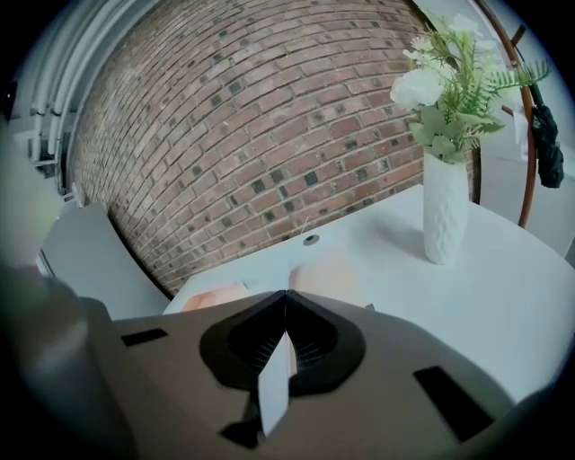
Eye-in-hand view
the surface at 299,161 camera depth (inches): 16.9
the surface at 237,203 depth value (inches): 19.6
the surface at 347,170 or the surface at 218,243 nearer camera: surface at 347,170
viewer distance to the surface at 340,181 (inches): 17.8
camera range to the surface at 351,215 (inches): 18.4
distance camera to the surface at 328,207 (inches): 19.4
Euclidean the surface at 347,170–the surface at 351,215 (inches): 6.4
